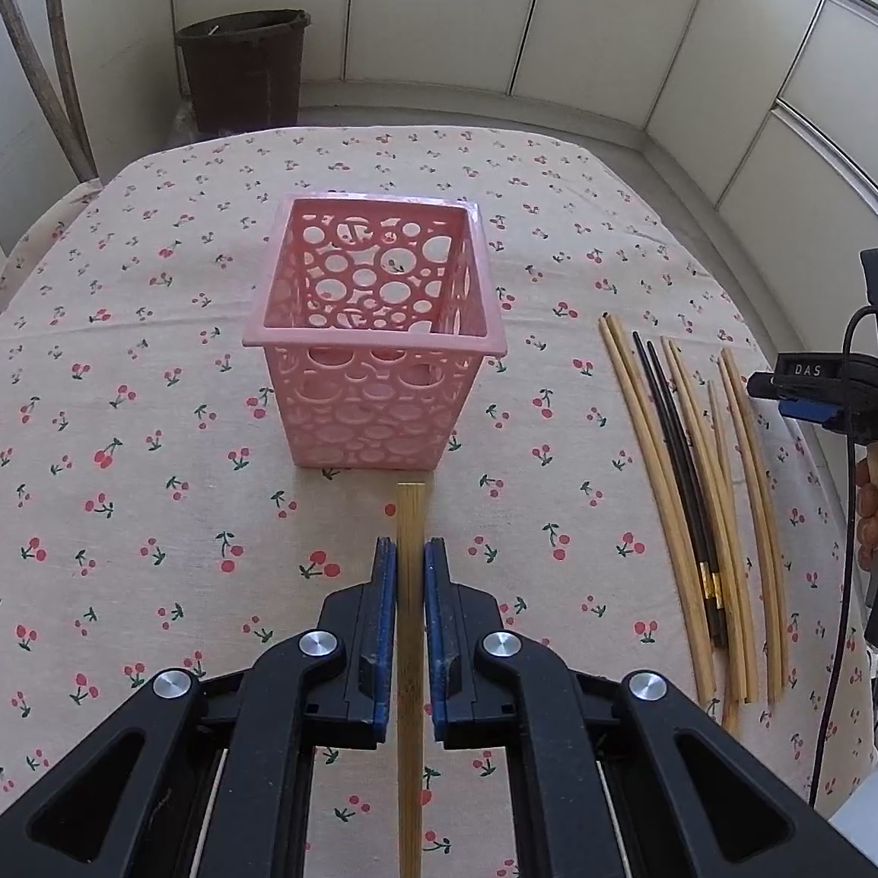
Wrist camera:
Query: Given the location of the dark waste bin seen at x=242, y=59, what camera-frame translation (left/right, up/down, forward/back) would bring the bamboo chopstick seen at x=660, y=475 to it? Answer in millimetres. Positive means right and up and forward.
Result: -431, +672, +337
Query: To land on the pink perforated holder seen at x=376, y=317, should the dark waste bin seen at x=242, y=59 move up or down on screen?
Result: down
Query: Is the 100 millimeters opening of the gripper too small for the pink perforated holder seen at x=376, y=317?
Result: No
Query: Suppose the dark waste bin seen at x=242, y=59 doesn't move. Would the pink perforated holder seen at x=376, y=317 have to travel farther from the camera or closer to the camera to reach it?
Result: farther
